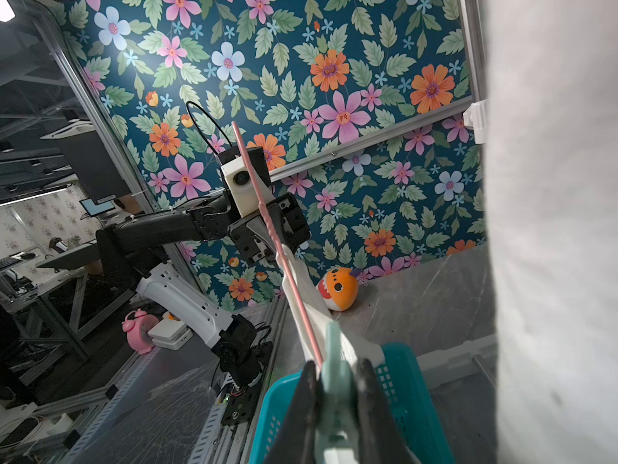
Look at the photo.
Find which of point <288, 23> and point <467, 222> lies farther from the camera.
point <467, 222>
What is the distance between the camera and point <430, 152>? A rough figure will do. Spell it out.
seventy-three centimetres
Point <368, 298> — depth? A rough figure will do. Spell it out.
seventy-four centimetres
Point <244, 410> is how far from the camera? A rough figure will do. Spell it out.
fifty-eight centimetres
